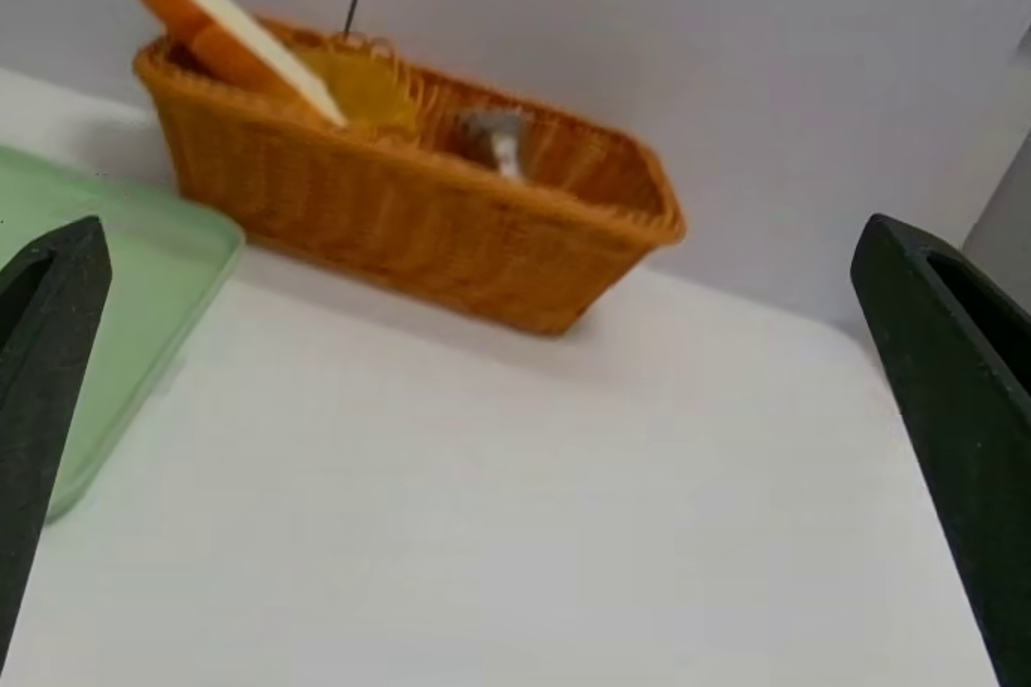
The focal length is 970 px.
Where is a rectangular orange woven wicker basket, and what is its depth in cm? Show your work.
Pixel: (401, 195)
Endpoints: (141, 82), (643, 259)
Apparent size = √((643 − 141)² + (259 − 82)²) = 532 px
Physical size ≈ 26.0 cm
Depth = focal length × physical size ÷ apparent size = 970 × 26.0 ÷ 532 = 47.4 cm
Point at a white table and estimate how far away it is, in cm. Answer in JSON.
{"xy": [476, 582], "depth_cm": 34.2}
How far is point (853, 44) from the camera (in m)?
0.611
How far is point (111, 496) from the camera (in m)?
0.328
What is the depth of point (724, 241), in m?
0.670
